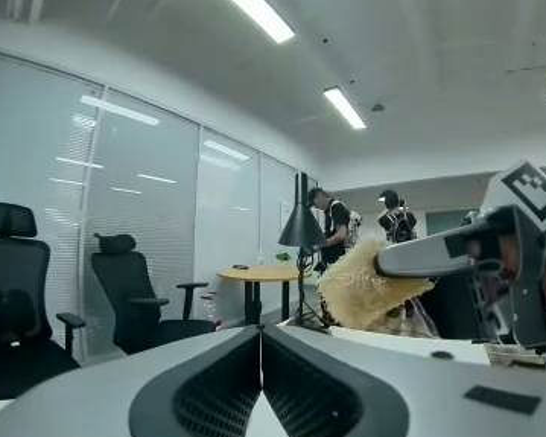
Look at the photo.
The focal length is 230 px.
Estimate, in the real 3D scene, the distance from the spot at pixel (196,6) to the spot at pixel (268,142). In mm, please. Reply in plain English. From the spot at pixel (196,6) to the spot at pixel (268,142) it is 2132 mm.
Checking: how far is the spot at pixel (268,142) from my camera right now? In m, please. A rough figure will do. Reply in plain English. The depth of the spot at pixel (268,142) is 3.54 m.
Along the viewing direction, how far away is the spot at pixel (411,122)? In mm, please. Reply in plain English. The spot at pixel (411,122) is at a depth of 4038 mm.
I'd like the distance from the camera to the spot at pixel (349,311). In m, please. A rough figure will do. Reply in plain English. The spot at pixel (349,311) appears at a camera distance of 0.18 m.
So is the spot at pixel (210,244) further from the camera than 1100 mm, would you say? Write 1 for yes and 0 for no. 1
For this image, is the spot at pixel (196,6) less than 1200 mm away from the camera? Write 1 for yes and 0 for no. 0
